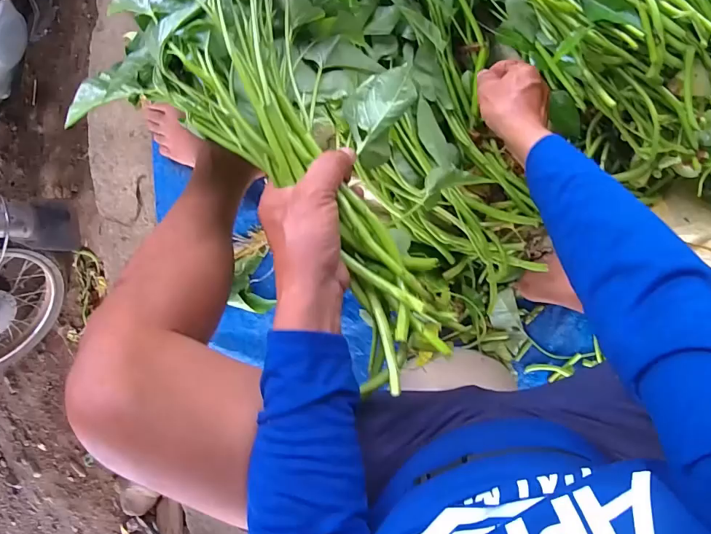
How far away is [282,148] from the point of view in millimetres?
381

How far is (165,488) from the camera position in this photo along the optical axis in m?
0.321

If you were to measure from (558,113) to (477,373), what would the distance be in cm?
42.1

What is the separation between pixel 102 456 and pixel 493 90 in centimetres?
53.3

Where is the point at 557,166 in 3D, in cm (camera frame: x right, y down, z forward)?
(18.5, -9.6, 38.1)

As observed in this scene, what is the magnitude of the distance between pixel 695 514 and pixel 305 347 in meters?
0.289

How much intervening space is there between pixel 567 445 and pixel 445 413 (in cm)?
14.3

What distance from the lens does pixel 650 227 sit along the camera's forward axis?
0.289 m

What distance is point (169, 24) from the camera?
1.154 feet

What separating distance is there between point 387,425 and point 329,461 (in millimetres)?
114

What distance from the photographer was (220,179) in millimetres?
543

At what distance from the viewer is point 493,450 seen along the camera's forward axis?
346 mm

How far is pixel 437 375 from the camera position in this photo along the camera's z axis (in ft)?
2.158

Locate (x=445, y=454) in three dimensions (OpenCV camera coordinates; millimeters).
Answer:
(73, 163, 361)

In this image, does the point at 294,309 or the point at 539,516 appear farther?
the point at 294,309

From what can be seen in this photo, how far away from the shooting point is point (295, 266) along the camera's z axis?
13.89 inches

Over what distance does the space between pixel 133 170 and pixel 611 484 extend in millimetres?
785

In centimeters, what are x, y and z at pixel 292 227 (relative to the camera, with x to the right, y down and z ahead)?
(-5.1, -3.1, 35.8)

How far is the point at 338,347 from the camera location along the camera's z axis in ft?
1.215
